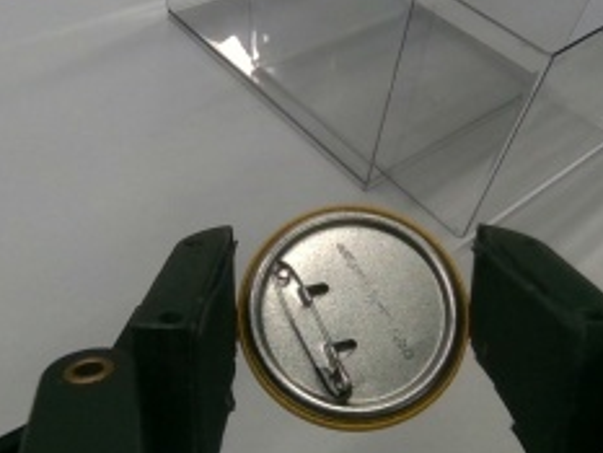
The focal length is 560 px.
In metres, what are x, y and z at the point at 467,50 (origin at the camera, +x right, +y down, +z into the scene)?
(0.059, -0.062, 0.201)

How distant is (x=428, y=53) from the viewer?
0.214 m

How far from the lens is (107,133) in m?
0.287

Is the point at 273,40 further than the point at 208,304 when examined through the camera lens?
Yes

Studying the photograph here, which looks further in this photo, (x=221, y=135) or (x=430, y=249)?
(x=221, y=135)

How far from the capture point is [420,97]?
9.00 inches

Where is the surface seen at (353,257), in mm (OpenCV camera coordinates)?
(9, 5, 94)

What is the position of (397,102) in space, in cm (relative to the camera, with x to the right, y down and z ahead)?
(4.0, -5.2, 23.8)

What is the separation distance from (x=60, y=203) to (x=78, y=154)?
33 millimetres

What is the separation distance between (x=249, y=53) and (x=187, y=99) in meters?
0.042

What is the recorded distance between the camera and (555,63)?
0.182 meters

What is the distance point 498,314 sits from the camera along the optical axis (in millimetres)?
88

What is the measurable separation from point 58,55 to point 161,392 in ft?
1.009

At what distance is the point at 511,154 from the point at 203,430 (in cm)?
18.0

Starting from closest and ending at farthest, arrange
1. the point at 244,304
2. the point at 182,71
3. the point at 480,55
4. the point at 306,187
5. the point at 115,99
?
the point at 244,304, the point at 480,55, the point at 306,187, the point at 115,99, the point at 182,71

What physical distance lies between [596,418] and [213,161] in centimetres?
23.3

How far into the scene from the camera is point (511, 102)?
198 mm

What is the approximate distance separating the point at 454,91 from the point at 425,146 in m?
0.032

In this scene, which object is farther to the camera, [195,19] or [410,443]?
[195,19]

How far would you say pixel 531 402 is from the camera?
7.9 centimetres

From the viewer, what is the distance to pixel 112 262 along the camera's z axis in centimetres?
23.7

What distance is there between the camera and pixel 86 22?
350 millimetres

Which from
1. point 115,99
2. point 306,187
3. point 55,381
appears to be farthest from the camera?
point 115,99
